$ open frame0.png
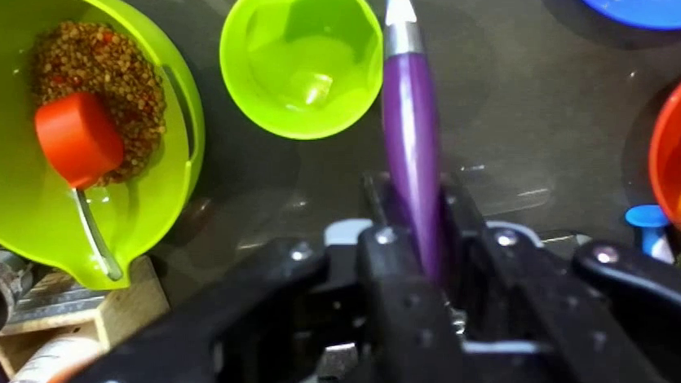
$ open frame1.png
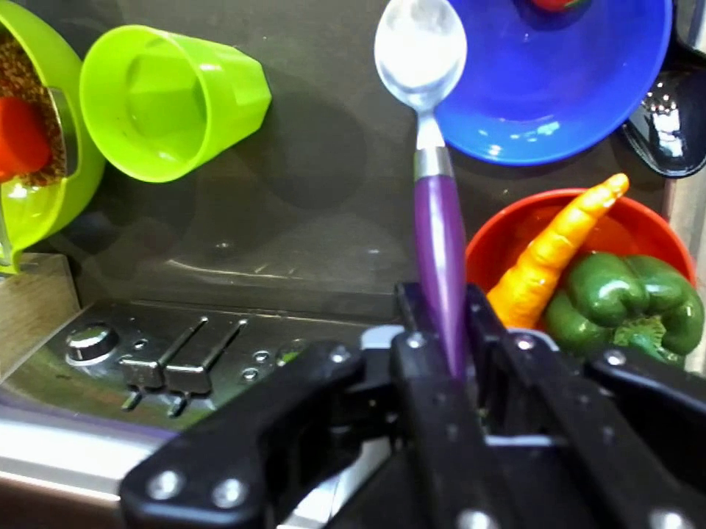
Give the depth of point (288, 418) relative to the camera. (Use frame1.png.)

It's about 98 mm away.

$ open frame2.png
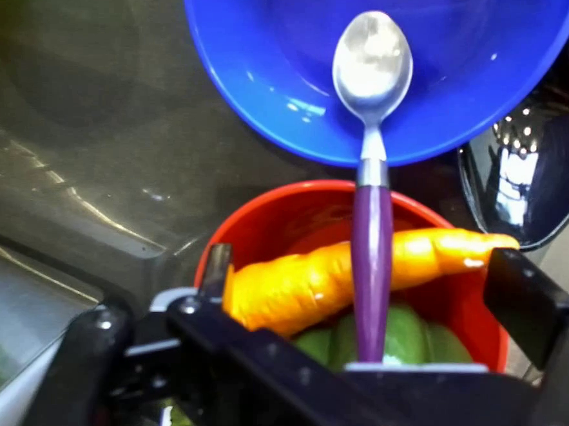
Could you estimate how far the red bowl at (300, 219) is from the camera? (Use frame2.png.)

I'd estimate 227 mm.

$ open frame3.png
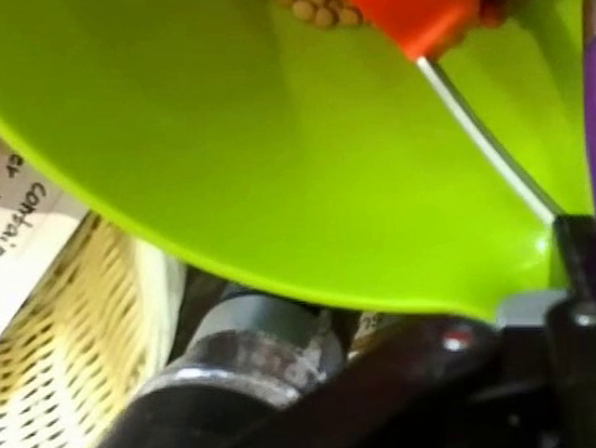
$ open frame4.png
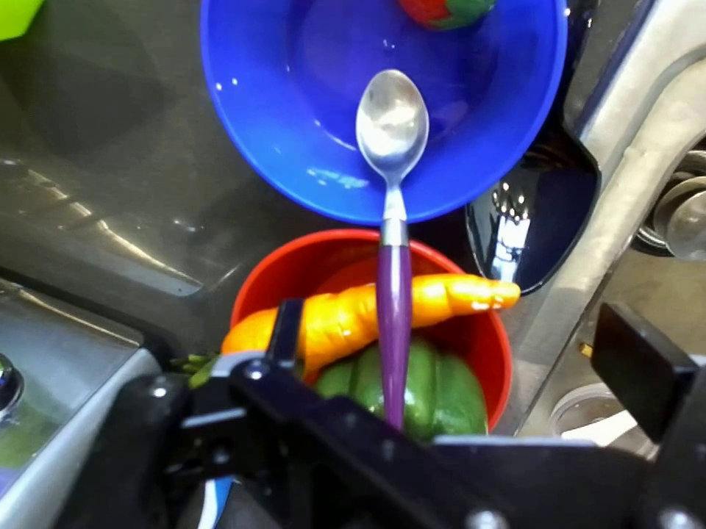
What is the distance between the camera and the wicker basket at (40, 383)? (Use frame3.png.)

340 mm, roughly.

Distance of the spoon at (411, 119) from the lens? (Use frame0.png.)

Roughly 167 mm from the viewpoint.

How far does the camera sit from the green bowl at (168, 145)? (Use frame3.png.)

Approximately 213 mm.

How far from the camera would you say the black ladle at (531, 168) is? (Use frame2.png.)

180 mm.

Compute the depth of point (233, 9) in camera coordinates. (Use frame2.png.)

Around 202 mm.

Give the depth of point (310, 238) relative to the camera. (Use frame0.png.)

The depth is 465 mm.

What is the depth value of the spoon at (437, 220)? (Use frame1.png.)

Around 170 mm.

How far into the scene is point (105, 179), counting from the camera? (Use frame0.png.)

About 447 mm.

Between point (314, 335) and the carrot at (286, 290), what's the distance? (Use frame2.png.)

It's about 24 mm.

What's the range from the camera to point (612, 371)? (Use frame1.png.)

116 mm.

